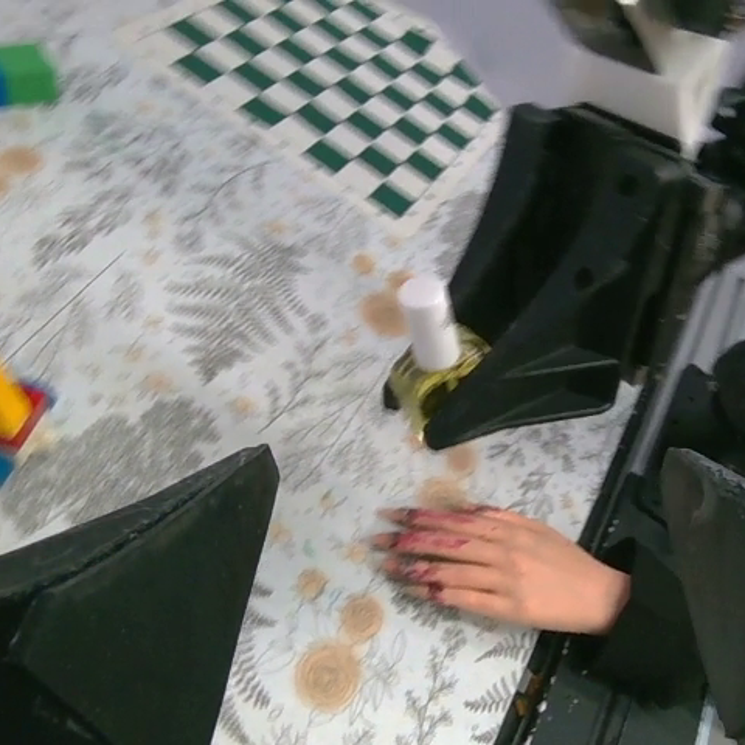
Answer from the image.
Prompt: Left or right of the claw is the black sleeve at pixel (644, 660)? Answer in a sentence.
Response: In this image, the black sleeve at pixel (644, 660) sits on the gripper's right.

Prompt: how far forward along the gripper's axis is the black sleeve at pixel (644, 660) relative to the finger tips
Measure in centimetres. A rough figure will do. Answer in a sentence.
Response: Measured along the approach axis, the fingertips are short of the black sleeve at pixel (644, 660) by 6 cm.

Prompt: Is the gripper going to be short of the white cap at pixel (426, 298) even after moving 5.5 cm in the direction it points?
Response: Yes

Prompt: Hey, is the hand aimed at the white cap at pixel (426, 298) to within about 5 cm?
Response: Yes

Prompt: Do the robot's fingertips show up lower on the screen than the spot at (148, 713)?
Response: No.

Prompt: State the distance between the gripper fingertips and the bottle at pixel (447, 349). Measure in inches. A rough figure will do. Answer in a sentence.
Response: The gap from the gripper tips to the bottle at pixel (447, 349) is around 3 in.

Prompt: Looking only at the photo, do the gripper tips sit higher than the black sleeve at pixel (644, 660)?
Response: Yes.

